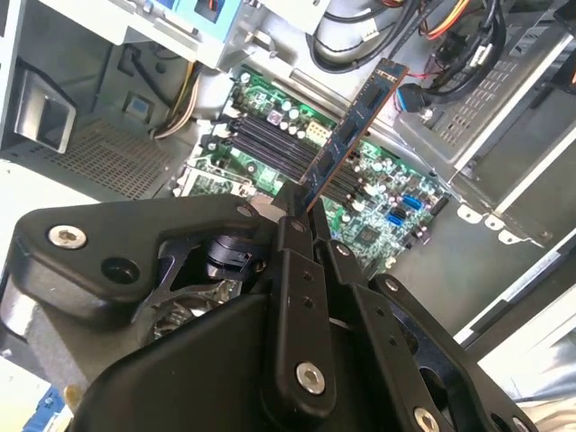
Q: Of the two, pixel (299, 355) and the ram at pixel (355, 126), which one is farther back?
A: The ram at pixel (355, 126).
